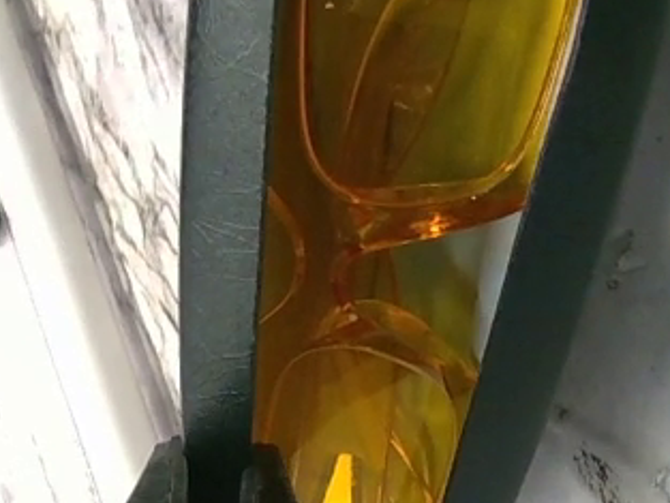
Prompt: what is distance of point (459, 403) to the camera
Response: Around 12.9 cm.

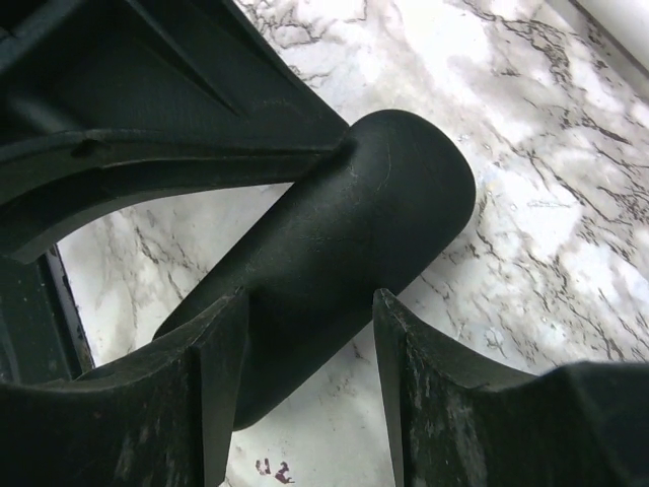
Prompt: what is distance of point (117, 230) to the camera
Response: Around 25.7 cm.

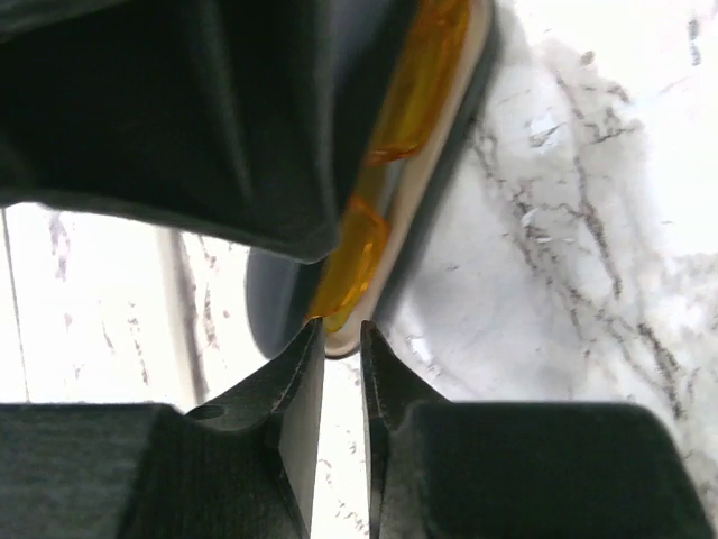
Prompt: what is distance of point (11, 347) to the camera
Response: Around 51.8 cm.

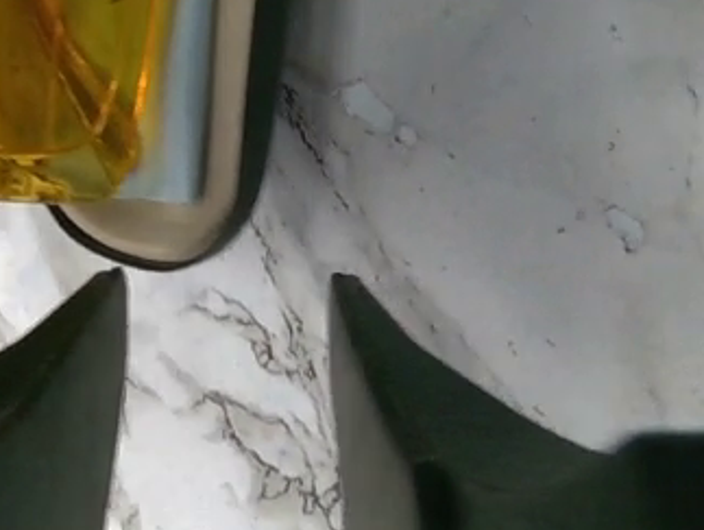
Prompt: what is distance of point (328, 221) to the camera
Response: Around 18.5 cm.

